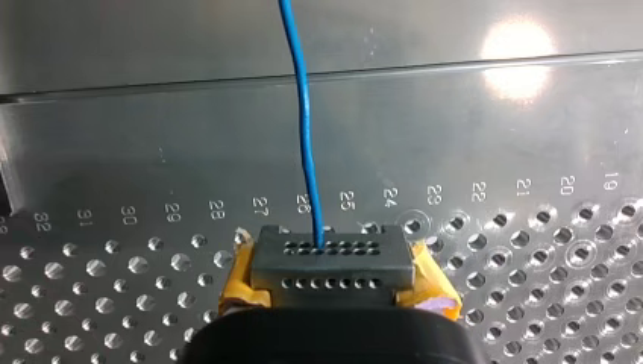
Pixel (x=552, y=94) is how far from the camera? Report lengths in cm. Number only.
19.6
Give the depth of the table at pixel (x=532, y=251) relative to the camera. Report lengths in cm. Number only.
21.8
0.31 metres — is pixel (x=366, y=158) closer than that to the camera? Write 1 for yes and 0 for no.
1
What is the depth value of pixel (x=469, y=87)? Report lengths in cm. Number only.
19.5
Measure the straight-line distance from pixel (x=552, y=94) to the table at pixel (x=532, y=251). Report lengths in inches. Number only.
2.9
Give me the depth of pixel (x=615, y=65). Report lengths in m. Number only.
0.193
